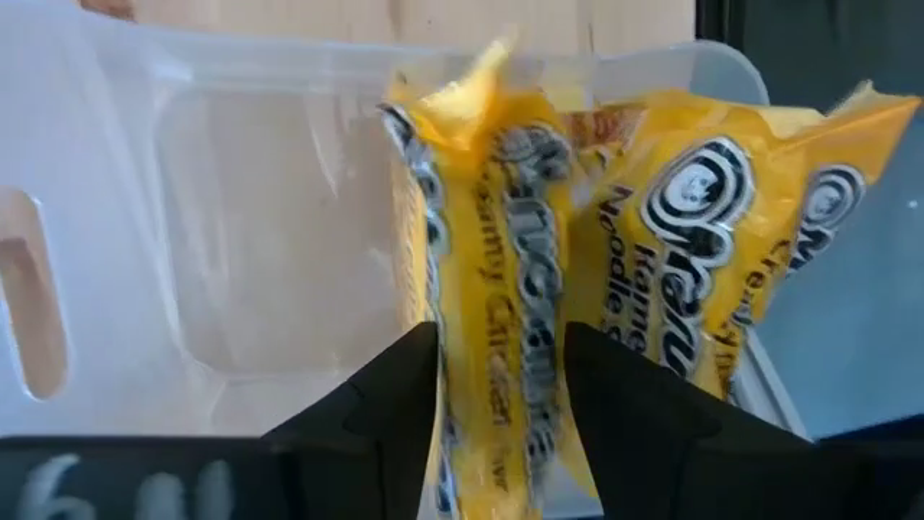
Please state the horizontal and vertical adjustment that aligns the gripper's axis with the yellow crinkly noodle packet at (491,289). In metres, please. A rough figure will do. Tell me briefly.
Approximately 0.00m left and 0.02m up.
